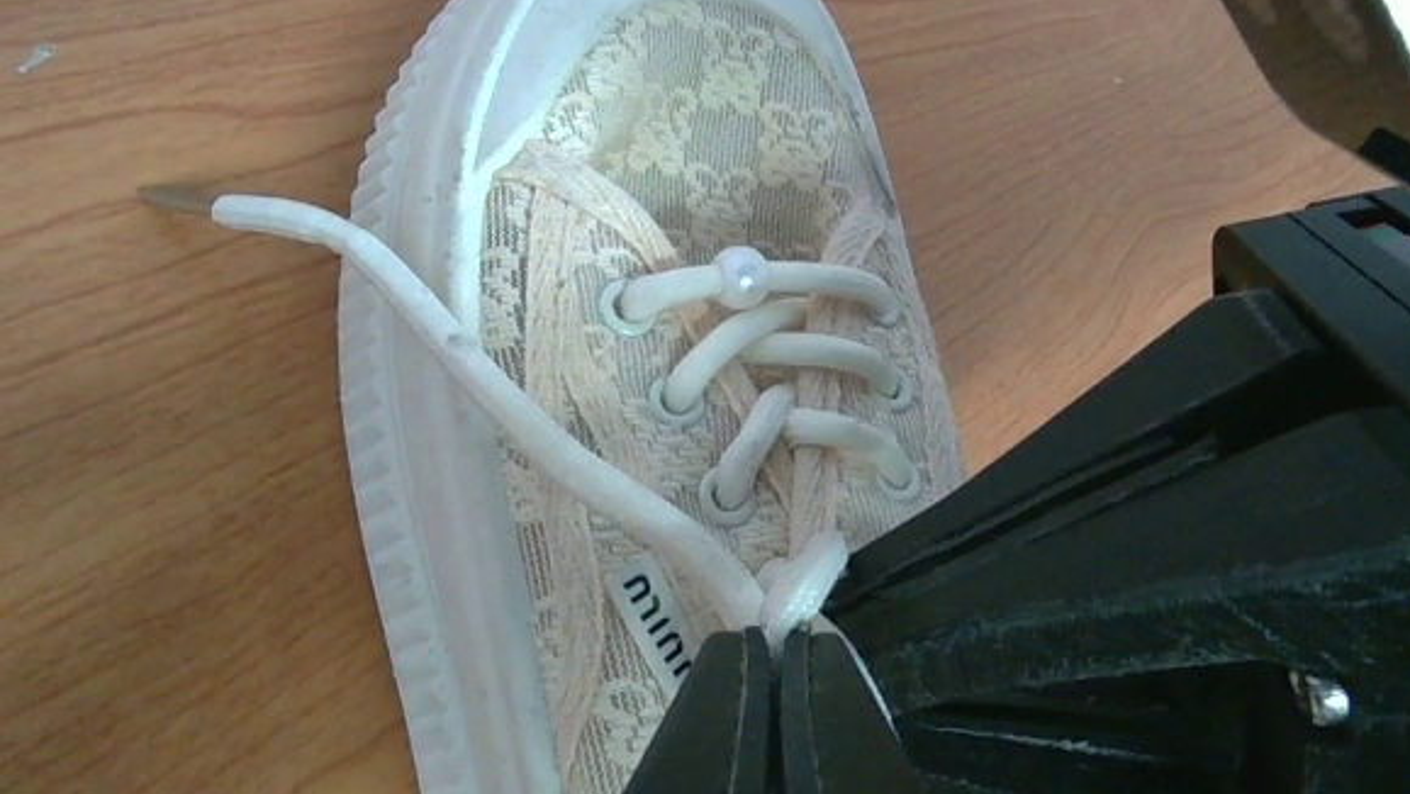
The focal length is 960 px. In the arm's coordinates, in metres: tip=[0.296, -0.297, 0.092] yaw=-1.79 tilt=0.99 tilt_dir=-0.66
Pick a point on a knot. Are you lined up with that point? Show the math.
Knot: pixel (797, 583)
Going straight down, the gripper lands at: (646, 710)
Gap right in the image ≈ 0.002 m
Gap up in the image ≈ 0.012 m
Image right, in the arm's axes = (cos(yaw), sin(yaw)) = (cos(-1.79), sin(-1.79)) = (-0.217, -0.976)
Image up, in the arm's axes = (-sin(yaw), cos(yaw)) = (0.976, -0.217)
Move = gap right · image right + gap up · image up = 0.002 · (-0.217, -0.976) + 0.012 · (0.976, -0.217) = (0.011, -0.005) m
Target = tip + move = (0.296, -0.297) + (0.011, -0.005) = (0.307, -0.302) m
Length of the move = √(0.011² + (-0.005)²) = 0.012 m
Lined up (within 0.02 m)? 0.012 < 0.02, so yes
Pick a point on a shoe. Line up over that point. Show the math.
Shoe: pixel (641, 371)
Going straight down, the gripper lands at: (646, 710)
Gap right in the image ≈ -0.003 m
Gap up in the image ≈ 0.046 m
Image right, in the arm's axes = (cos(yaw), sin(yaw)) = (cos(-1.79), sin(-1.79)) = (-0.217, -0.976)
Image up, in the arm's axes = (-sin(yaw), cos(yaw)) = (0.976, -0.217)
Move = gap right · image right + gap up · image up = -0.003 · (-0.217, -0.976) + 0.046 · (0.976, -0.217) = (0.046, -0.007) m
Target = tip + move = (0.296, -0.297) + (0.046, -0.007) = (0.342, -0.304) m
Length of the move = √(0.046² + (-0.007)²) = 0.047 m
Lined up to begin with (within 0.02 m)? 0.047 ≥ 0.02, so no
